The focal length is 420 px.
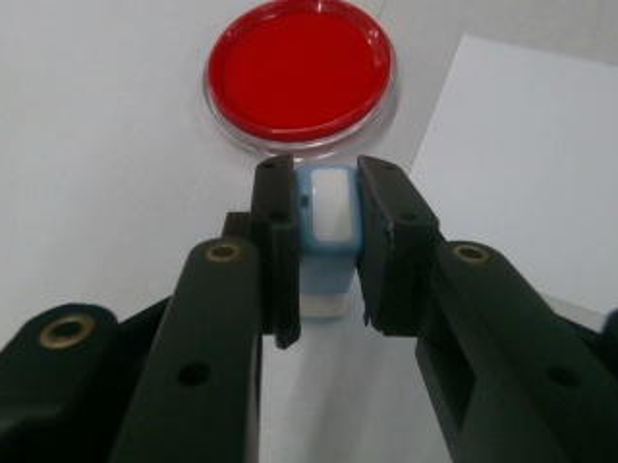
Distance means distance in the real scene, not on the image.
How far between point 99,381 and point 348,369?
9.4cm

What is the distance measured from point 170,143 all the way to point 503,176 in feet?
0.440

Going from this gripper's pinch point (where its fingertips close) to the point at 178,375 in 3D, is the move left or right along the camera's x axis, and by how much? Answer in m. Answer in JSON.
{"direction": "left", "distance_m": 0.018}

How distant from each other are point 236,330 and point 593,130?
0.168 metres

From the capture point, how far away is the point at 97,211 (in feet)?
0.546

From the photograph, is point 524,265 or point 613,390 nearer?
point 613,390

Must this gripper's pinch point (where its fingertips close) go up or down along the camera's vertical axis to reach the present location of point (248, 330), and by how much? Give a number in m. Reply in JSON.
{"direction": "down", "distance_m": 0.019}

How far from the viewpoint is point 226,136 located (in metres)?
0.177

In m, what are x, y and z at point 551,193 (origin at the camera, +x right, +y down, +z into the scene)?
(0.089, -0.014, 0.156)

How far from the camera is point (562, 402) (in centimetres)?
5.0

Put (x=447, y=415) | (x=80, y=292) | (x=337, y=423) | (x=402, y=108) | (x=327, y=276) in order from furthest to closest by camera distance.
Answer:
(x=402, y=108) → (x=80, y=292) → (x=337, y=423) → (x=327, y=276) → (x=447, y=415)

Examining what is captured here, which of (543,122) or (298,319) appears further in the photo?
(543,122)

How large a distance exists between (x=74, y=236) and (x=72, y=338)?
11.9 cm

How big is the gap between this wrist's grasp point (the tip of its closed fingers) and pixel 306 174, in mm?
12

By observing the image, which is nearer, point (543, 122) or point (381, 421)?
point (381, 421)

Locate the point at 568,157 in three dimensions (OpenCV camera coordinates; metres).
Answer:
(0.098, -0.028, 0.161)

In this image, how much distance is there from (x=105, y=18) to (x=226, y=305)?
210mm

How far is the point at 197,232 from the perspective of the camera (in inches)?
6.28

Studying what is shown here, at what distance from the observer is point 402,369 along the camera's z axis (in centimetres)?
13.5

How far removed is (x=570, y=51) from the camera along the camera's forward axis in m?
0.181

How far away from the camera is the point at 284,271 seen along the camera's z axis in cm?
8.8

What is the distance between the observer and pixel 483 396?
0.201 ft

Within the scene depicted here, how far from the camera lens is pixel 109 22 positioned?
0.209 metres

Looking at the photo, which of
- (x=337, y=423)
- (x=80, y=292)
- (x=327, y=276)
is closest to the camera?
(x=327, y=276)

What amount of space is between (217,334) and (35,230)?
0.144 metres

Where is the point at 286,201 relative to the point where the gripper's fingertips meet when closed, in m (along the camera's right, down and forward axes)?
(-0.006, -0.002, -0.013)

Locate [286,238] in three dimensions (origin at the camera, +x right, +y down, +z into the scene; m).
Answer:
(-0.005, 0.001, 0.086)
